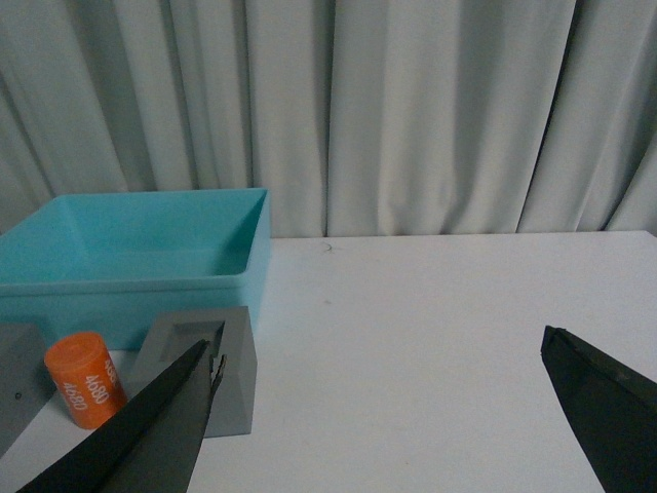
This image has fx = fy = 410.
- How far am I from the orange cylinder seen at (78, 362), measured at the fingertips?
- 0.338 meters.
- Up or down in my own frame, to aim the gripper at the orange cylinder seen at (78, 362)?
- Down.
